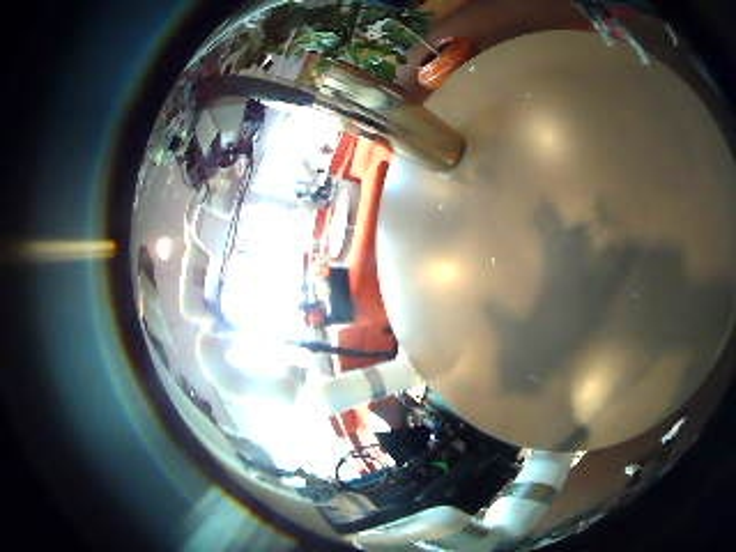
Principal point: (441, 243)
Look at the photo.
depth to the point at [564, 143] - 20 centimetres
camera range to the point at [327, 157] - 419 centimetres
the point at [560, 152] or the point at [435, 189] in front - the point at [560, 152]
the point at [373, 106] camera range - 20 centimetres
